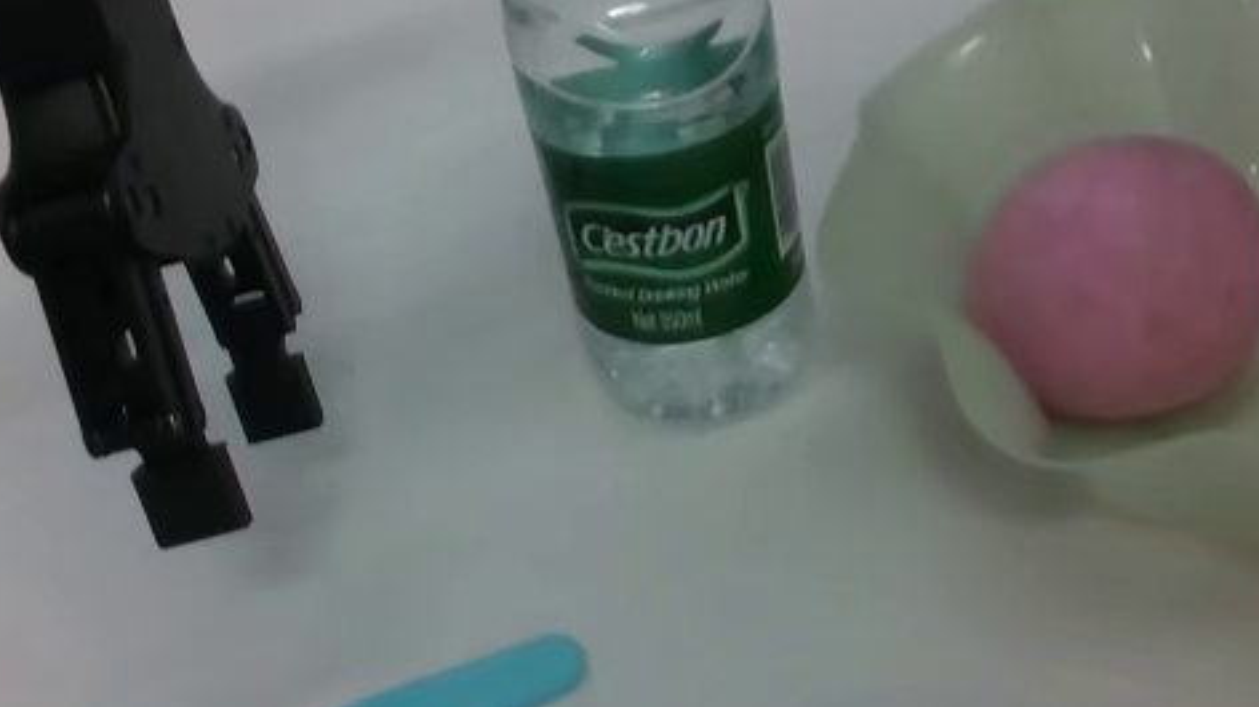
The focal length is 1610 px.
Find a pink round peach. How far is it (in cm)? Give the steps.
Position in the image: (1126, 262)
Endpoints: (1041, 167), (1220, 385)
Apparent size = √((1220 − 1041)² + (385 − 167)²) = 282 px
Physical size ≈ 6.2 cm
Distance = focal length × physical size ÷ apparent size = 1610 × 6.2 ÷ 282 = 35.4 cm
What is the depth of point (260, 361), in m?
0.389
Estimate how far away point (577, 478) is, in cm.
39.9
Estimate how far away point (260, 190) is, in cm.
53.9
